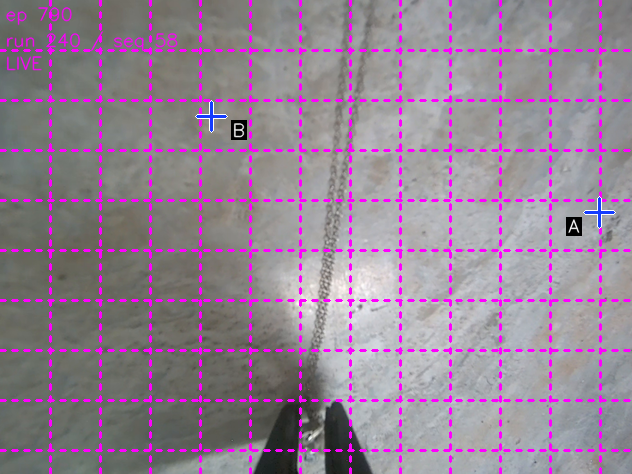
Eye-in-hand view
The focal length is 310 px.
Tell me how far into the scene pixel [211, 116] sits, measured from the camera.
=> 0.060 m
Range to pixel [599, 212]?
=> 0.122 m
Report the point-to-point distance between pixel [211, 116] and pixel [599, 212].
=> 0.146 m
